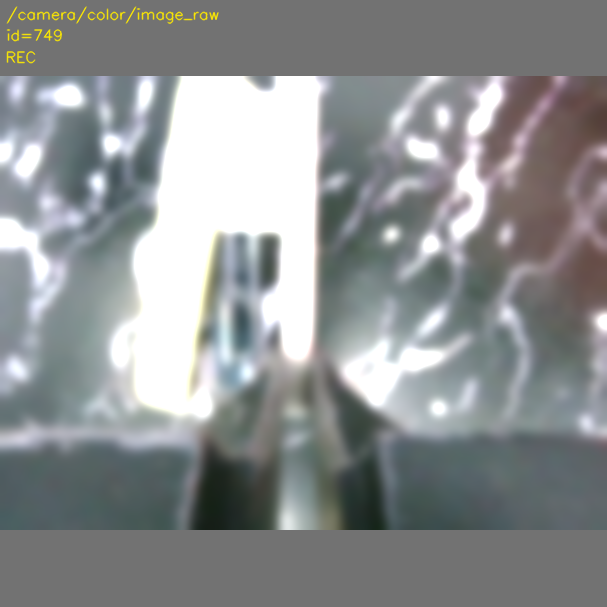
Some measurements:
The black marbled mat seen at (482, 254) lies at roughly 23 centimeters from the camera.
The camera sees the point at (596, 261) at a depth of 23 centimeters.
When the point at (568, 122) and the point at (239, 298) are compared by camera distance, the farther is the point at (568, 122).
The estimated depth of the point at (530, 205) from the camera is 23 centimeters.
